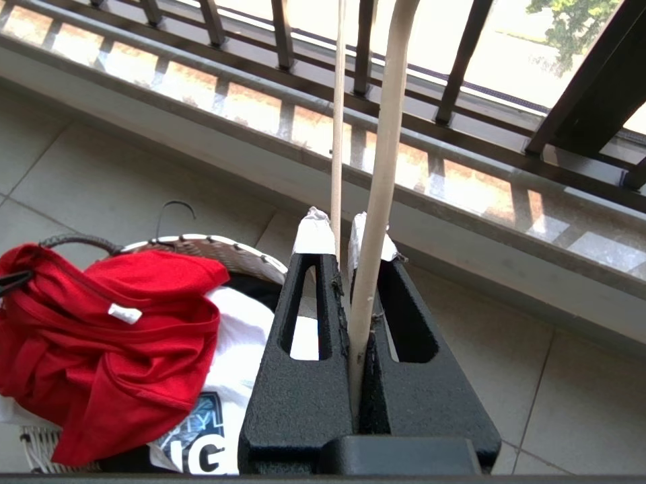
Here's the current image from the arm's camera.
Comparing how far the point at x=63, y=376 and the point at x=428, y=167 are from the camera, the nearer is the point at x=63, y=376.
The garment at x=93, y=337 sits 431 millimetres from the camera.
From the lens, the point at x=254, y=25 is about 689 millimetres away.
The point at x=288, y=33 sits 611 millimetres from the camera.
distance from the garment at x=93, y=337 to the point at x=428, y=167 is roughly 480 millimetres
